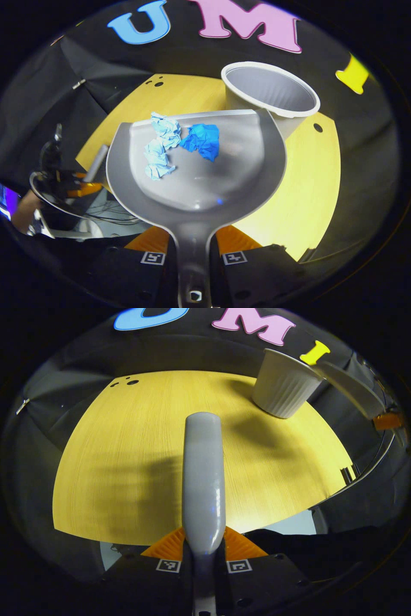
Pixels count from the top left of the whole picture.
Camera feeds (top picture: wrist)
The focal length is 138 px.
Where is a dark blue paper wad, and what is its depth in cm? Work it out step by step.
Position in the image: (202, 139)
Endpoints: (188, 131), (219, 146)
Span in pixels = sqrt((219 - 188)**2 + (146 - 131)**2) = 34 px
Actual span ~ 4.3 cm
Depth = focal length * actual span / span in pixels = 138 * 4.3 / 34 = 17.5 cm
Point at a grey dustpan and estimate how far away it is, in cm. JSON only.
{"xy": [215, 184], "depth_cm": 14.6}
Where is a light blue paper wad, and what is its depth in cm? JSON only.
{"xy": [159, 148], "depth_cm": 16.6}
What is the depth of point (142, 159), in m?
0.170
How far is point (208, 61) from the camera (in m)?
0.468
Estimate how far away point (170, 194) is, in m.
0.149
